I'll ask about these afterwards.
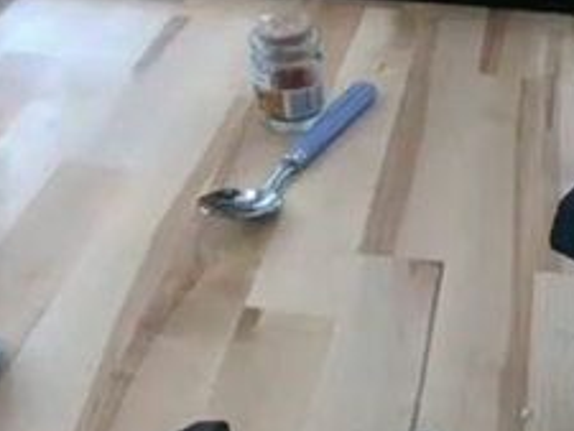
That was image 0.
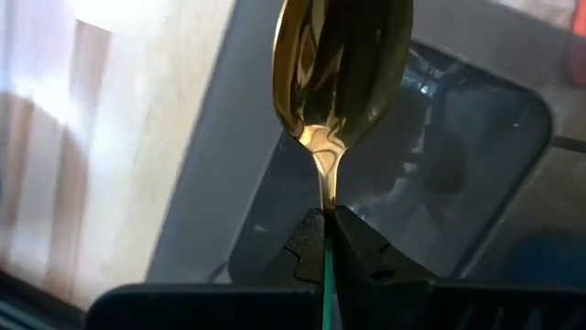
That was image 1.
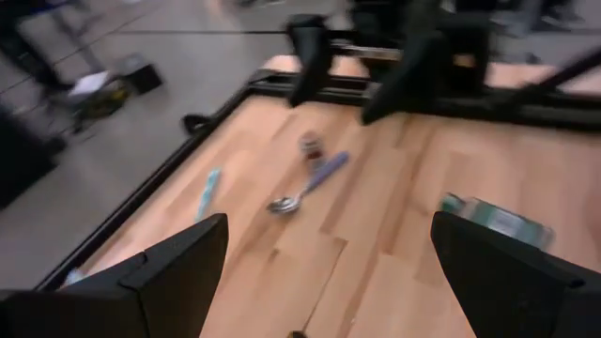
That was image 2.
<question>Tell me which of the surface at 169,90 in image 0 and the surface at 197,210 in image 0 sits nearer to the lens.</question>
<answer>The surface at 197,210 in image 0</answer>
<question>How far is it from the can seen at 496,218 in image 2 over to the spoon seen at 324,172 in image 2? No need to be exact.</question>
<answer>0.24 metres</answer>
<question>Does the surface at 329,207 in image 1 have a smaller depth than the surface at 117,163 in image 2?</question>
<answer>Yes</answer>
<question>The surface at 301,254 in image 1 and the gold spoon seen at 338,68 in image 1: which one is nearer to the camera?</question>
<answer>The surface at 301,254 in image 1</answer>
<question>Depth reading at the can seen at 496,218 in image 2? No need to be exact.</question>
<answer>0.32 metres</answer>
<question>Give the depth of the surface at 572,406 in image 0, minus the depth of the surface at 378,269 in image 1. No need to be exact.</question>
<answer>0.26 metres</answer>
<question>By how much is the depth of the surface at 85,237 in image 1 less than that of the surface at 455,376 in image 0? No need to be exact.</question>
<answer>0.13 metres</answer>
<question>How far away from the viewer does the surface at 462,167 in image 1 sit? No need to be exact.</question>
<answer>0.15 metres</answer>
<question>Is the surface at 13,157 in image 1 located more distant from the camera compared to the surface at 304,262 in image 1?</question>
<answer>Yes</answer>
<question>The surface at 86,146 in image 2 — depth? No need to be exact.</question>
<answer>2.50 metres</answer>
